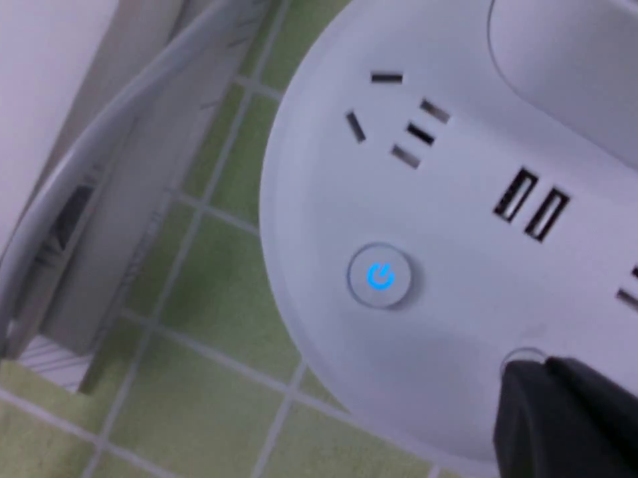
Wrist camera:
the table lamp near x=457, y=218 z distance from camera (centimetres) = 15
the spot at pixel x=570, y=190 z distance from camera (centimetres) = 14
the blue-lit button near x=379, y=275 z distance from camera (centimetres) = 15
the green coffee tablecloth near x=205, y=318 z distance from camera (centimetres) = 18
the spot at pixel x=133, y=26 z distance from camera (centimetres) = 15
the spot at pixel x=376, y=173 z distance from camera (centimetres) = 15
